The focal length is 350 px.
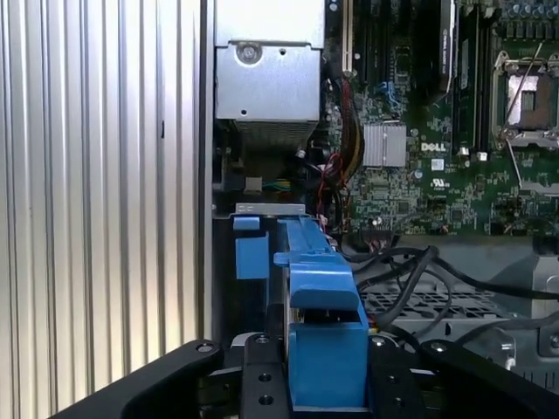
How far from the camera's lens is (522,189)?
333mm

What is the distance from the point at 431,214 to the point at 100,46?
15.39 inches

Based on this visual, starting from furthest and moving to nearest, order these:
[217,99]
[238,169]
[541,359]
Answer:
[541,359] → [238,169] → [217,99]

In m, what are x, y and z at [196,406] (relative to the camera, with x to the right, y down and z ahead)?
(-0.024, 0.056, 0.100)

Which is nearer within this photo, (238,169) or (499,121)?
(238,169)

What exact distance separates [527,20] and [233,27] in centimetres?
33.5

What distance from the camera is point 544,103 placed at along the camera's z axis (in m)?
0.36

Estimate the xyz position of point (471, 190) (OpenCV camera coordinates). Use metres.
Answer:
(0.205, -0.025, 0.365)

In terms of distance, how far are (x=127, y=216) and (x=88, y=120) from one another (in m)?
0.11

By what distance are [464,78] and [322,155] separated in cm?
16.1

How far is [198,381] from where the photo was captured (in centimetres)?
9.9

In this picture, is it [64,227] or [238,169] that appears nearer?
[238,169]

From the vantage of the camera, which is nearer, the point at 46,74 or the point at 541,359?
the point at 541,359

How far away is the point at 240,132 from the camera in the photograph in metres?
0.24

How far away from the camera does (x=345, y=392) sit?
9.5cm

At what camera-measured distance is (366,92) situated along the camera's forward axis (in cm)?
35.3

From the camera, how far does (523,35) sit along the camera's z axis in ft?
1.17

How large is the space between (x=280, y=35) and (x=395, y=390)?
195 mm

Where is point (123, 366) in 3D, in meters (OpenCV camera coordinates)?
(-0.167, 0.164, 0.370)

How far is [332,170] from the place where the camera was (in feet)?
0.99

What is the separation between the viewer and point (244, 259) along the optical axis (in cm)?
21.9

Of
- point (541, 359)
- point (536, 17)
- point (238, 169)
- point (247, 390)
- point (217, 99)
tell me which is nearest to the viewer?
point (247, 390)

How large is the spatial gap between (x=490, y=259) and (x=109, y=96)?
45.0cm
